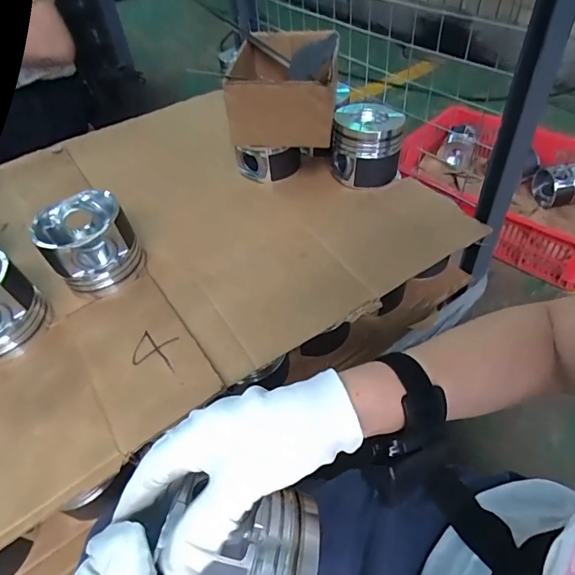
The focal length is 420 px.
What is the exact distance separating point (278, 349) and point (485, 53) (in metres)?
1.891

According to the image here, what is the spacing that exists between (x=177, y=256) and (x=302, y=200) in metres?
0.227

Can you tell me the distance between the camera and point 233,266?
1.943 ft

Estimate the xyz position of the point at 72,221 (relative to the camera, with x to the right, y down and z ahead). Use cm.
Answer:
(-28.6, -8.8, 56.2)

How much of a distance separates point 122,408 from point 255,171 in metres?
0.439

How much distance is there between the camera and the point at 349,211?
69.0 cm

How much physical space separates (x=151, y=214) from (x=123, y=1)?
227.2 centimetres

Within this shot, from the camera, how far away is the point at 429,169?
4.343 feet

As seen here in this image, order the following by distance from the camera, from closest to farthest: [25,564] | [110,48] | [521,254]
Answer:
[25,564]
[521,254]
[110,48]

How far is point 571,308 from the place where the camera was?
33.8 centimetres

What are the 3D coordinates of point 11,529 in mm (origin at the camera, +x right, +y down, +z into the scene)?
(-255, 224, 391)

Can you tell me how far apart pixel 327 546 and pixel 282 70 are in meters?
0.640

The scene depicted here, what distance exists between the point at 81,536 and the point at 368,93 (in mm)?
1607

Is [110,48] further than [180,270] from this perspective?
Yes

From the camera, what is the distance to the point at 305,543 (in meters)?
0.287

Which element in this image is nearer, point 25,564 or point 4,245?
point 25,564

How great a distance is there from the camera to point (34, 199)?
735mm

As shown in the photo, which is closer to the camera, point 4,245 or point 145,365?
point 145,365

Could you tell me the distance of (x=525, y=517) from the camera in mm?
347

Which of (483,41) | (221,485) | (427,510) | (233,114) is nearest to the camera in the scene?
(221,485)

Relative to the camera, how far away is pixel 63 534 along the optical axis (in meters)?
0.481

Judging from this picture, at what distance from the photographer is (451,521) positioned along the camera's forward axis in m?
0.356

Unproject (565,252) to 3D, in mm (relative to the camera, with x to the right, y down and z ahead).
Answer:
(675, -85, 1023)
